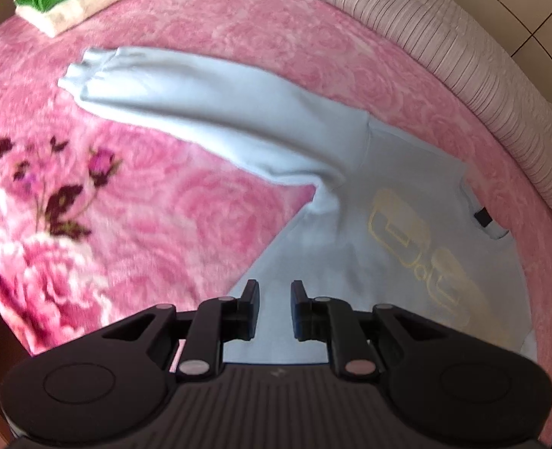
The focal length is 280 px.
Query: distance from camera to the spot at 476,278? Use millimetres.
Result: Approximately 352 mm.
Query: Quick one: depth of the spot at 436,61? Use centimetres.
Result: Approximately 47.9 cm.
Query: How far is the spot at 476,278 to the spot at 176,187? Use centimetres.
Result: Approximately 42.8 cm.
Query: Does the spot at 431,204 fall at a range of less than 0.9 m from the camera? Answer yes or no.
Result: Yes.
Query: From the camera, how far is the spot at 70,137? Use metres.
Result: Approximately 0.251 m.
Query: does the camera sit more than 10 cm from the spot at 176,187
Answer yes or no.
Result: Yes.
